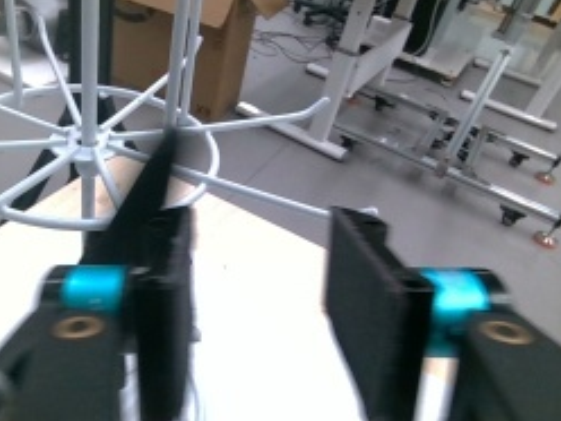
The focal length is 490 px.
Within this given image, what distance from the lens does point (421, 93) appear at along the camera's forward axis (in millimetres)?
2890

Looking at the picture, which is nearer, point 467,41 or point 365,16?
point 365,16

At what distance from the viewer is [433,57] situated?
3.282 metres

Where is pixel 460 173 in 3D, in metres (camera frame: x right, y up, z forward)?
(0.670, 0.140, 1.976)

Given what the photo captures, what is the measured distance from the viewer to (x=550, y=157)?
7.725ft

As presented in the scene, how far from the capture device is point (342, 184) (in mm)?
1889

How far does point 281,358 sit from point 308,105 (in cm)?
217.3

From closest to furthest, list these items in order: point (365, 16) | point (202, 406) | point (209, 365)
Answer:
point (202, 406), point (209, 365), point (365, 16)

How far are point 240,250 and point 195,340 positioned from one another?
140 mm

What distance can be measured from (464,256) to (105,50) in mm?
1286

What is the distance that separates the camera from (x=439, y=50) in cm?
345.3

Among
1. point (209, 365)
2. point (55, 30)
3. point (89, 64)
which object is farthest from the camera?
point (55, 30)

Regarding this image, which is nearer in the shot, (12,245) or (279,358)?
(279,358)

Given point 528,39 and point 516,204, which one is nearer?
point 516,204

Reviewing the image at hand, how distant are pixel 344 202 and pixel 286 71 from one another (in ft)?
4.032

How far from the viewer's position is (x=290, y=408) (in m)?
0.348

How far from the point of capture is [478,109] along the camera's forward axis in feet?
6.396

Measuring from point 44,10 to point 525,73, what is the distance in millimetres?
3079

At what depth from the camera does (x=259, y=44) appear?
3.013m

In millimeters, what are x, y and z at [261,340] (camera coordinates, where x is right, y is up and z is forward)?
(-16, -103, 387)

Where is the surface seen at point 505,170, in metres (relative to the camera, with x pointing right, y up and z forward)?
(0.976, 0.172, 2.317)

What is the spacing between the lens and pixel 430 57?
128.43 inches

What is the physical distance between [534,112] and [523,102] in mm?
267
